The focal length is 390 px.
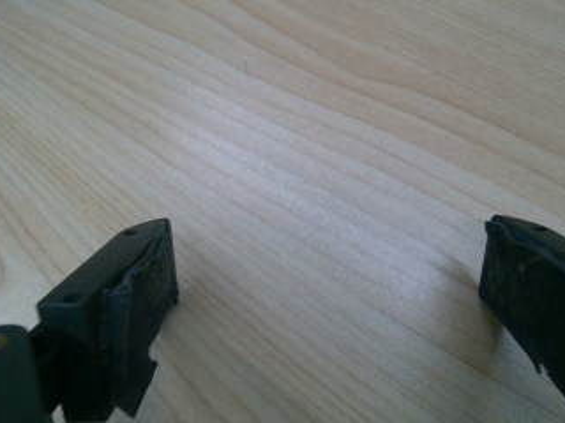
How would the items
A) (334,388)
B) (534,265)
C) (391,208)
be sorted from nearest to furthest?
(534,265) < (334,388) < (391,208)

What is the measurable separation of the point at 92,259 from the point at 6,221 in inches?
2.57

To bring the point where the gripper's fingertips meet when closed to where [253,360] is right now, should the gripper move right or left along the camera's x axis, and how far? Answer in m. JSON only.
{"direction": "left", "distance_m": 0.020}

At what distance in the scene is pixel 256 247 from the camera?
0.109 metres

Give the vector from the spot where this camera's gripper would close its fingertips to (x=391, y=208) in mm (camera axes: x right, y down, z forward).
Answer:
(20, -7, 2)

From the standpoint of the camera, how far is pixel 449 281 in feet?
0.340

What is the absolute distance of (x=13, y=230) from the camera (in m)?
0.113

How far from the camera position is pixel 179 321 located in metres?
0.100

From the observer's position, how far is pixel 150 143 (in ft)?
0.415

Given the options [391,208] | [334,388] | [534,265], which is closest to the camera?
[534,265]

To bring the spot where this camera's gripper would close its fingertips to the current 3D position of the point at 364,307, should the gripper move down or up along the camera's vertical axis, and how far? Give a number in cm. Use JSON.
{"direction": "down", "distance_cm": 1.9}

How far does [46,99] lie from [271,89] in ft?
0.257

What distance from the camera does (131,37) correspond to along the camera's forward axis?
151mm

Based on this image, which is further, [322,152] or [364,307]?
[322,152]

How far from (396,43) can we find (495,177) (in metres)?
0.066

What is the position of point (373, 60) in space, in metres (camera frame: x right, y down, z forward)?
(0.034, -0.057, 0.143)

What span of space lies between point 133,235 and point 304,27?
0.114 m

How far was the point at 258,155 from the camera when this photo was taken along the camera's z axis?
0.124m

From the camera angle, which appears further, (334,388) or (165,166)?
(165,166)

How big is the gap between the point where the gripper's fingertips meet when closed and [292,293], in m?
0.021

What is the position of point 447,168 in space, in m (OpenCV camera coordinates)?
(0.053, -0.014, 0.121)

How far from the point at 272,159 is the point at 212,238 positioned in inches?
1.26

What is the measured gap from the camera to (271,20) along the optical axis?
0.506ft

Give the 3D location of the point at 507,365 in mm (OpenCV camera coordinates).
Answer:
(56, 39, 93)

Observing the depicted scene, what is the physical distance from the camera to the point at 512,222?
0.261ft

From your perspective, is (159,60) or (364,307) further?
(159,60)

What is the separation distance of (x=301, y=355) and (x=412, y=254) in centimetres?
4.2
